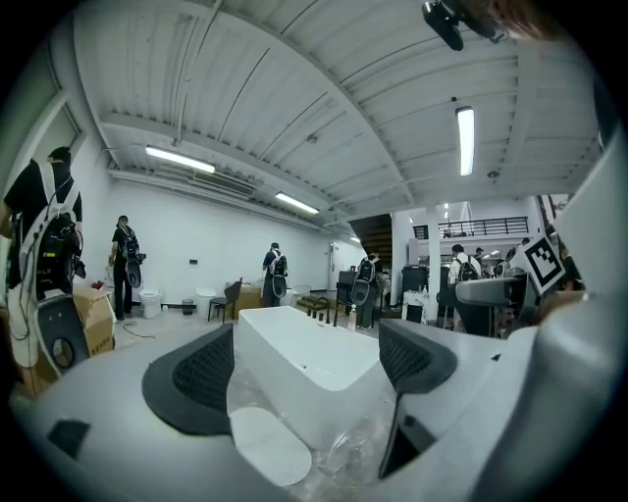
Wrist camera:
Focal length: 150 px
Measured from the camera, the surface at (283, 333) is 1.2 m away.
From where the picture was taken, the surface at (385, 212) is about 3.4 m away.
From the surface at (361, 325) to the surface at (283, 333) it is 2.2 m.
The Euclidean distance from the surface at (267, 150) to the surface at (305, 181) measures 1.1 m.
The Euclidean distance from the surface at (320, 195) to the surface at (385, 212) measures 1.7 m.
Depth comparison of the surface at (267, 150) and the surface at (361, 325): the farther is the surface at (361, 325).
